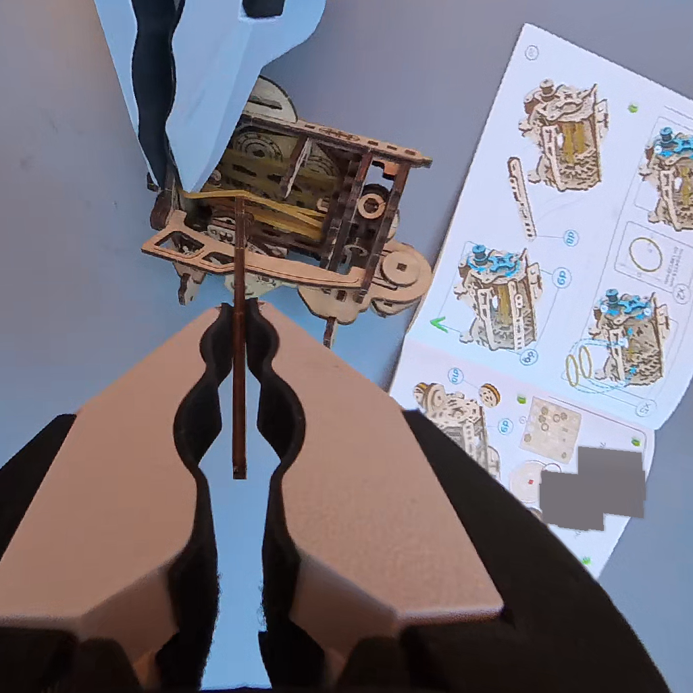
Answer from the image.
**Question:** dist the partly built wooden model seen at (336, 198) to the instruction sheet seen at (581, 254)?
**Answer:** 15.4 centimetres

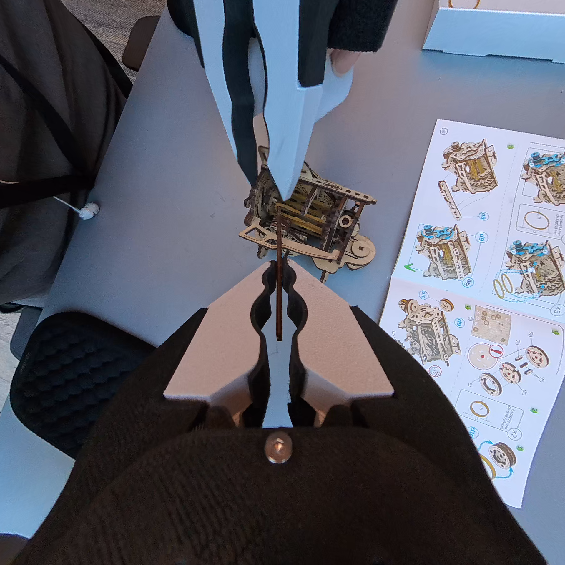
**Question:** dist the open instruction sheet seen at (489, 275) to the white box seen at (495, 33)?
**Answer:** 20.6 centimetres

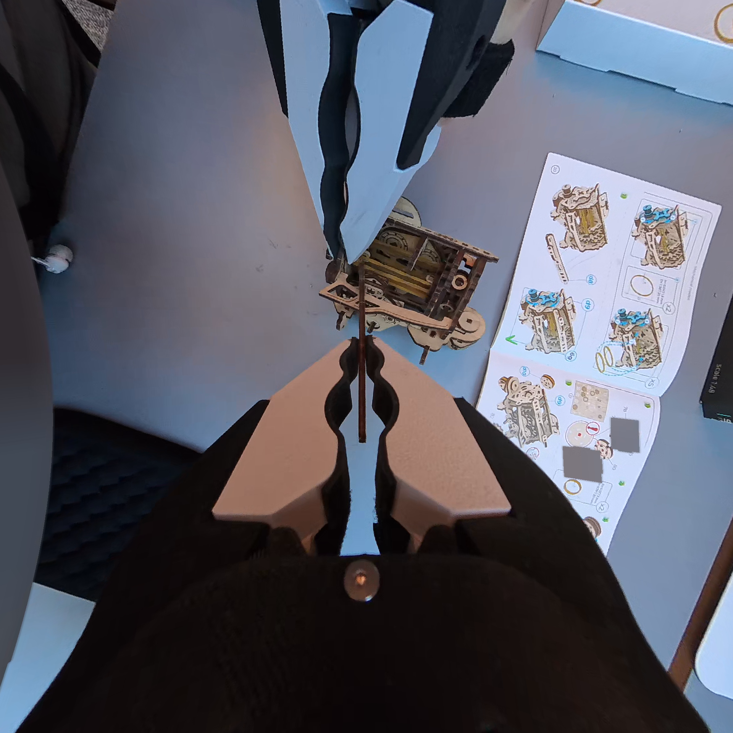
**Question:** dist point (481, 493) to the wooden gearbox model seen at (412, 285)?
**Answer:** 13.5 centimetres

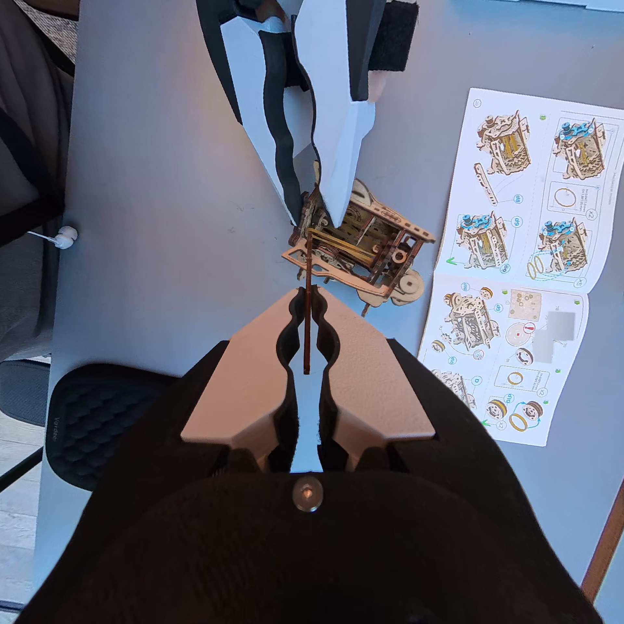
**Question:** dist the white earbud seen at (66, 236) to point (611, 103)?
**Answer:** 47.5 centimetres

